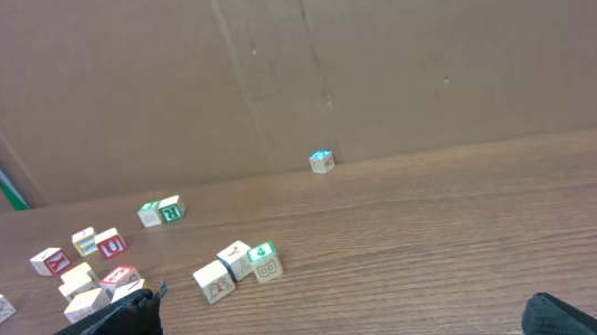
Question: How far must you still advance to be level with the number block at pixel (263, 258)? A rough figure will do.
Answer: That'd be 25 cm.

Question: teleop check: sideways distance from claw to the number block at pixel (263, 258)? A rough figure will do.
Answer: Estimate: 10 cm to the left.

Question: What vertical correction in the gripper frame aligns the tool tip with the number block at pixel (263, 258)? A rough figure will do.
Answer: Move the gripper 17 cm down.

